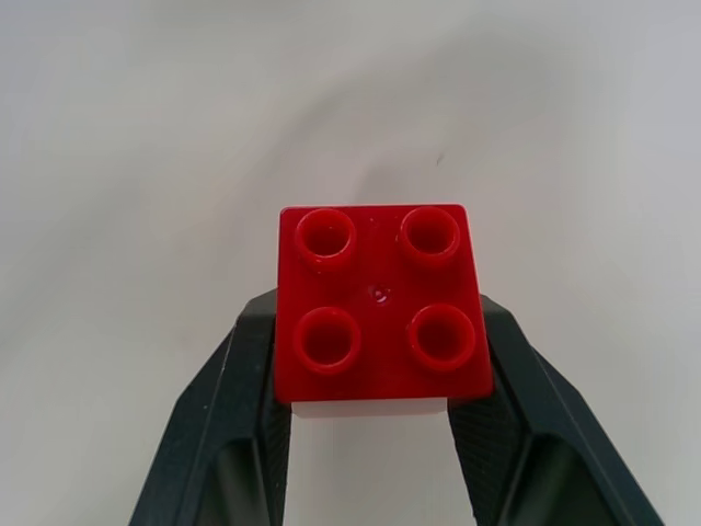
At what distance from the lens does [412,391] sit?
0.212 feet

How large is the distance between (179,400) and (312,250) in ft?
0.101

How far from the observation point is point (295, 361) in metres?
0.066

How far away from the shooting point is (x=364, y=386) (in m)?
0.065

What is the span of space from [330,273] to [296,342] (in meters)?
0.013

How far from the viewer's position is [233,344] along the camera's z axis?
0.070 meters

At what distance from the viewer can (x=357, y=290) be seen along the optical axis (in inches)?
2.75

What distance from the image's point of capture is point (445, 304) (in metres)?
0.069

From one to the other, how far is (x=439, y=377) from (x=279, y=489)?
0.032 m

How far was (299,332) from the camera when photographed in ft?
0.211

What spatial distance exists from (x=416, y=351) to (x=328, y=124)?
111 millimetres

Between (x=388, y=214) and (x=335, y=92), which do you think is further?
(x=335, y=92)

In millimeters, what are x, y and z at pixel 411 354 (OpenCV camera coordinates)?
(10, 14, 65)

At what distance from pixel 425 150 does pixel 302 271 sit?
9.8 centimetres

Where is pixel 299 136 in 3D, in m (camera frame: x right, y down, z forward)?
(-0.015, -0.044, 0.152)

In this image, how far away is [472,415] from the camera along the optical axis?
73 mm

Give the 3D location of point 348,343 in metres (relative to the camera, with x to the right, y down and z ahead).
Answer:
(0.001, 0.013, 0.066)

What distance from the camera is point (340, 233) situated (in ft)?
0.239

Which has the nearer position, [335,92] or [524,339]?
[524,339]

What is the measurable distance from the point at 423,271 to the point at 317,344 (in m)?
0.021
